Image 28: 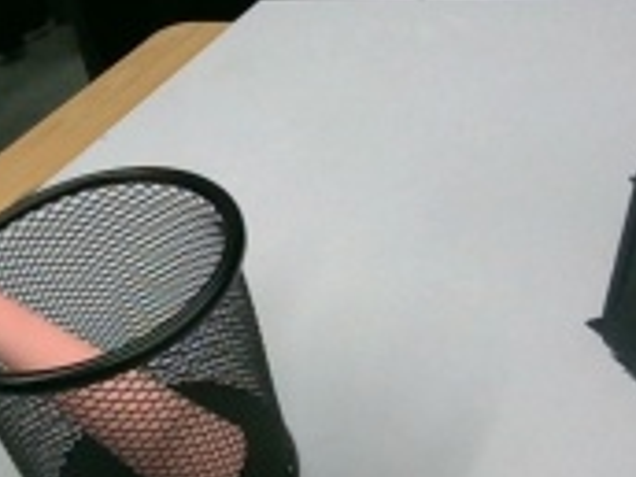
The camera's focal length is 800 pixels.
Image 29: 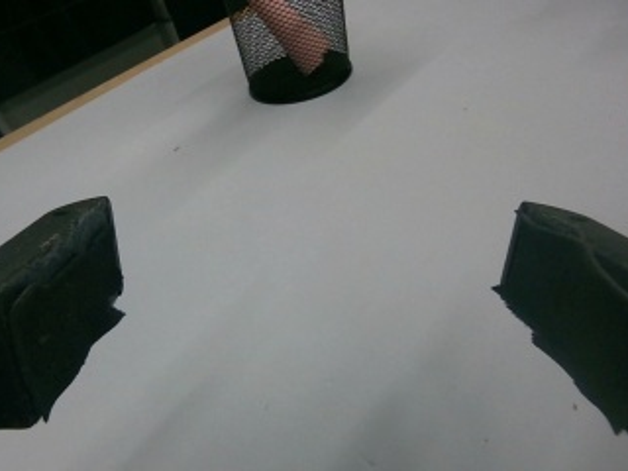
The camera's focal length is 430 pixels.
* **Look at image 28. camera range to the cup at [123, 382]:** 183 millimeters
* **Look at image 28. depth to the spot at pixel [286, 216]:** 379 millimeters
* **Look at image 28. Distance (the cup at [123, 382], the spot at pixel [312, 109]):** 296 millimeters
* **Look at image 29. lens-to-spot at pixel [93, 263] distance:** 80 millimeters
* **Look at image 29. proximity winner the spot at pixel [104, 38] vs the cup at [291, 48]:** the cup at [291, 48]
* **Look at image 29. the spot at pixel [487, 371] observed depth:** 141 millimeters
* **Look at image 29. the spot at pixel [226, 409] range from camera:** 145 millimeters
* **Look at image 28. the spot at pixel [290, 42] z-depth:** 536 millimeters
